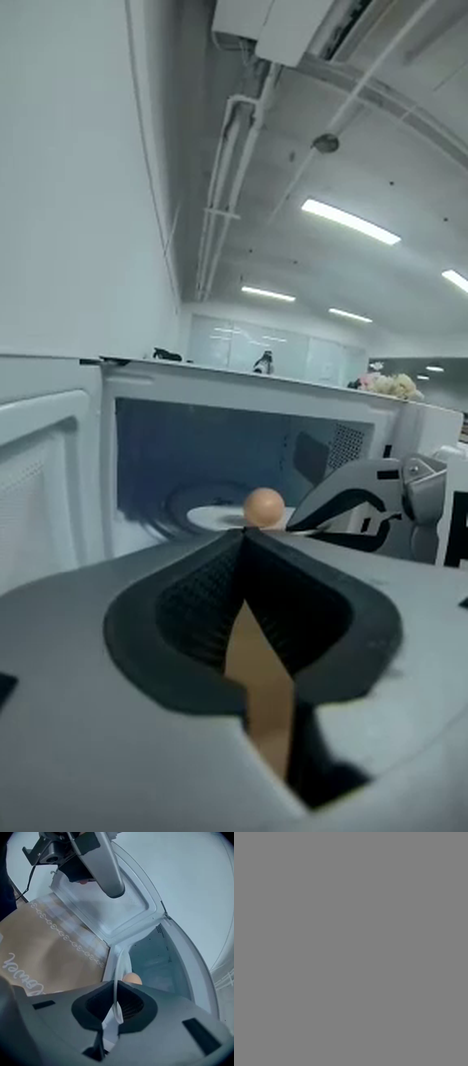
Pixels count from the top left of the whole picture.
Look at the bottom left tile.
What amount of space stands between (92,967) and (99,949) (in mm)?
73

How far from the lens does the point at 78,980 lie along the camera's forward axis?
0.153 m

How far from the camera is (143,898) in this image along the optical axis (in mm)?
158

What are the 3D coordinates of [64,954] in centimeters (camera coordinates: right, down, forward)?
(-13.0, 1.3, 14.8)

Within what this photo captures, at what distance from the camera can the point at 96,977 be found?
7.73 inches

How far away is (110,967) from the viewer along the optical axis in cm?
21.3

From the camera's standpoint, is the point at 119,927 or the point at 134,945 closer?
the point at 119,927

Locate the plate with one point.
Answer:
[119, 962]

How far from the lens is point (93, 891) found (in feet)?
0.548

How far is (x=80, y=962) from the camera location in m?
0.178

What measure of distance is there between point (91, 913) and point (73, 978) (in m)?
0.205

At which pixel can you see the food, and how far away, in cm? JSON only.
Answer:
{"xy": [132, 978], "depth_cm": 12.9}

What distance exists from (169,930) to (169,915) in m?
0.060

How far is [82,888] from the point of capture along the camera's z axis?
16.1cm

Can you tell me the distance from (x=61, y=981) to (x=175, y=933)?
0.278 metres

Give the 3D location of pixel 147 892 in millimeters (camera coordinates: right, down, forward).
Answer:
(81, -147, 141)

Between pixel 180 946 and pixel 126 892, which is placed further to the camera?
pixel 126 892

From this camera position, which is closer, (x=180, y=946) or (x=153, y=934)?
(x=180, y=946)

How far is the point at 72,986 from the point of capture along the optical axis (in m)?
0.135
